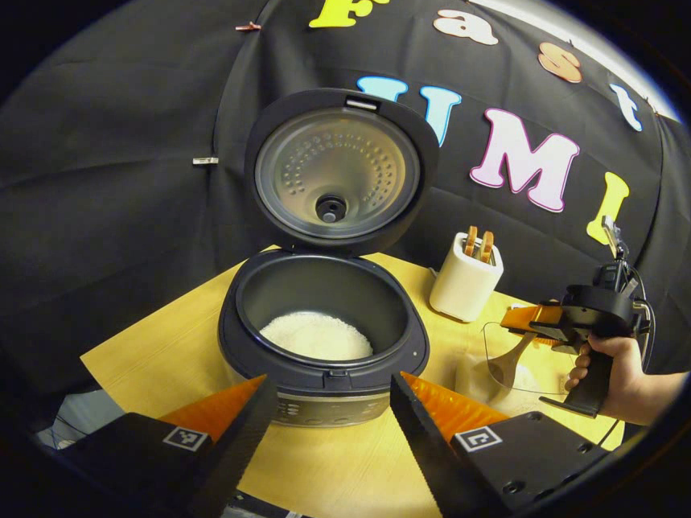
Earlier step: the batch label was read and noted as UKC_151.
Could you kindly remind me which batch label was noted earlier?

UKC_151

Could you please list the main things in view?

Rice cooker with rice, toaster with bread, table, colourful letters, black backdrop, hand-held gripper

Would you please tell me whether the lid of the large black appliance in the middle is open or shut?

The lid is open.

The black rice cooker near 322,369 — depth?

about 0.19 m

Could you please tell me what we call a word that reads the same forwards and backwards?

A palindrome

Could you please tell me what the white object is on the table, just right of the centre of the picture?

It is a white toaster.

